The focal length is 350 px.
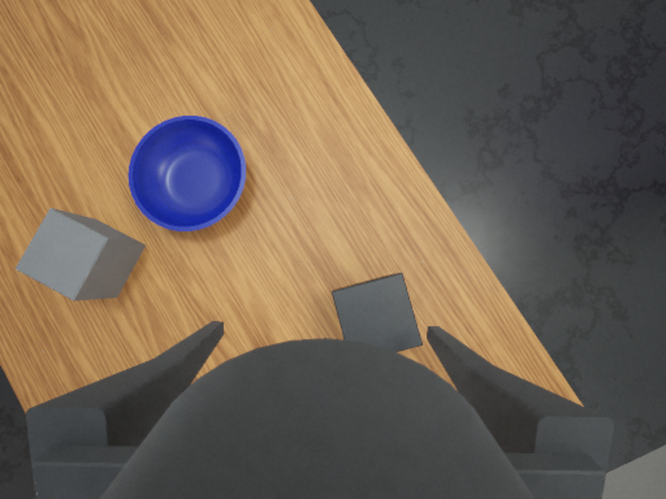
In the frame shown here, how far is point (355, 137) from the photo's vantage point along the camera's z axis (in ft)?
0.82

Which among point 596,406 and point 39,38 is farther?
point 39,38

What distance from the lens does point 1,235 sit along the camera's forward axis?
0.821 feet

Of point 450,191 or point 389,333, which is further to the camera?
point 450,191

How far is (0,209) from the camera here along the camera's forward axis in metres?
0.25

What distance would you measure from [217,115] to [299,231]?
0.347 ft

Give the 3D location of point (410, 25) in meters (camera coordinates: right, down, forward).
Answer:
(0.057, -0.166, 0.257)

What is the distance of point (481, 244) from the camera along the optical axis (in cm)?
24.2

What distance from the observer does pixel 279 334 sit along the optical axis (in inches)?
9.41

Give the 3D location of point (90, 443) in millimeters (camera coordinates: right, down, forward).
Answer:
(-56, 45, 80)

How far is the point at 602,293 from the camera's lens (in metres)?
0.24

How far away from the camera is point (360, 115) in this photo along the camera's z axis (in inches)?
9.90

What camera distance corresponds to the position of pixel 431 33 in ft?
0.84

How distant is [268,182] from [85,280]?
0.13 m

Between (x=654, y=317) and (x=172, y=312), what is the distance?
32.9 cm

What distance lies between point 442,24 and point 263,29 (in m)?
0.13

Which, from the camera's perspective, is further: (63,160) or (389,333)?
(63,160)
